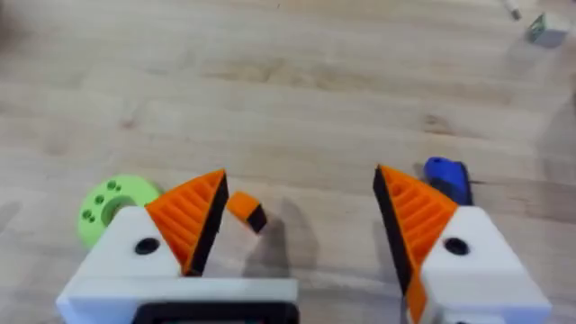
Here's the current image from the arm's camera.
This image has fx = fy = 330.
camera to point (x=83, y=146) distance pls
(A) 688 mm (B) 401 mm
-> B
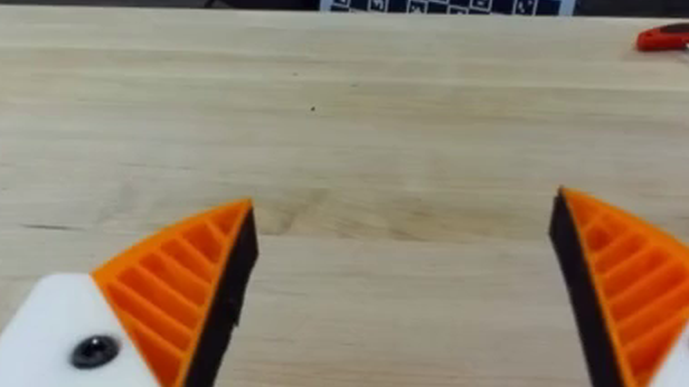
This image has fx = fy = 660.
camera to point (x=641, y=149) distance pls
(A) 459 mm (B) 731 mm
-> A
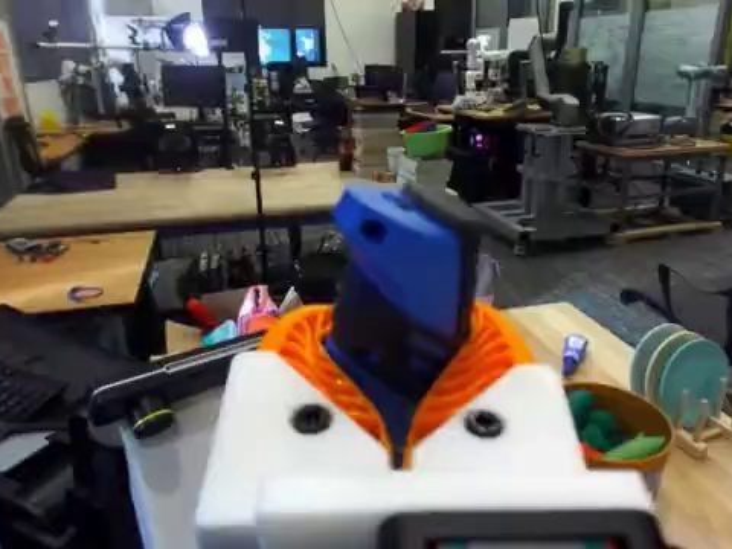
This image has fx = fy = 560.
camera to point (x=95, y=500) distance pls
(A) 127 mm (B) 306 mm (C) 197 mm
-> B
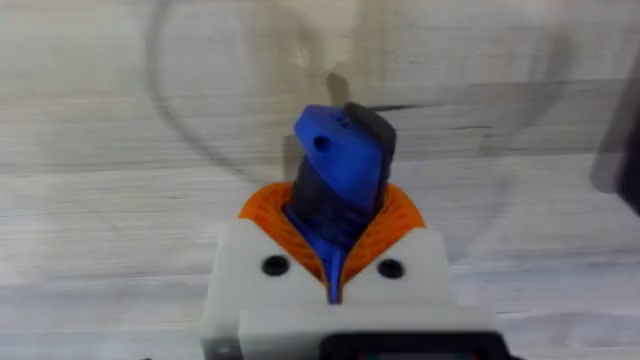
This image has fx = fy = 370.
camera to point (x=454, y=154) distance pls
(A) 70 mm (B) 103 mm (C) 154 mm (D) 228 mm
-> D
